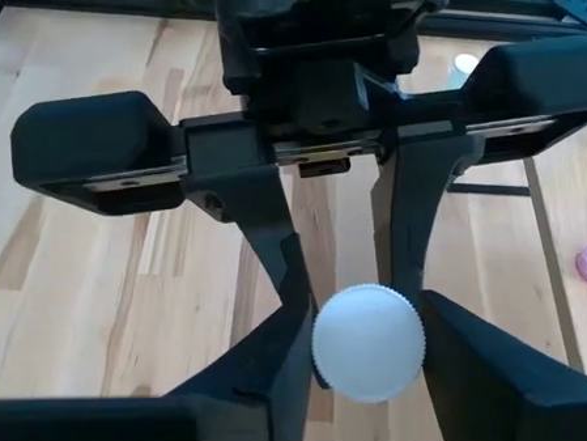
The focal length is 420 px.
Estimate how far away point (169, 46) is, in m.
0.491
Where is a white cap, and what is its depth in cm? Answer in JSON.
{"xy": [369, 343], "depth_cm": 9.5}
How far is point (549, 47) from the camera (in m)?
0.143
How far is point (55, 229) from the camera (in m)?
0.382
